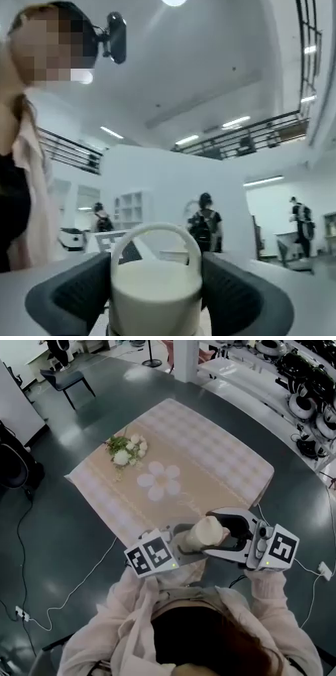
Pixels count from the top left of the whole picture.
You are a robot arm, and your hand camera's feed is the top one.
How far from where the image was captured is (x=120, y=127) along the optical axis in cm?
706.4

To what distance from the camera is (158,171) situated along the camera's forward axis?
330.6cm

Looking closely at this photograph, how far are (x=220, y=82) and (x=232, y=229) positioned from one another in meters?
5.17

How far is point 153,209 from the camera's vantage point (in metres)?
3.02

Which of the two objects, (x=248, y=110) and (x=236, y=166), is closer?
(x=236, y=166)

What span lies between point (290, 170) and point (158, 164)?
4023 millimetres

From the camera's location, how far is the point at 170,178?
307.7cm

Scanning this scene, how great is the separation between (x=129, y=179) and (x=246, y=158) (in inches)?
124.52

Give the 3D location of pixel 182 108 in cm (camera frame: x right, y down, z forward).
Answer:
(61.0, -251.5, 627.6)

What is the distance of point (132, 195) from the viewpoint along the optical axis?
3370mm

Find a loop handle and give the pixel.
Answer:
[157, 230]

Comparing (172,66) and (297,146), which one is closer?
(297,146)

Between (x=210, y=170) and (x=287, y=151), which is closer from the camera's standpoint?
(x=210, y=170)

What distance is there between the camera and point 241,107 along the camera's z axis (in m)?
6.25

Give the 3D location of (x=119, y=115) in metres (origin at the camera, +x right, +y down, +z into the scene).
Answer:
(-2.093, -2.324, 6.350)

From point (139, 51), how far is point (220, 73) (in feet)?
9.11

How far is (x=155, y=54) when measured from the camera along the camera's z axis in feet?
13.57

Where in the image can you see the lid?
[157,290]

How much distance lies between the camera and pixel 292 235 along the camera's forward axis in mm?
3486
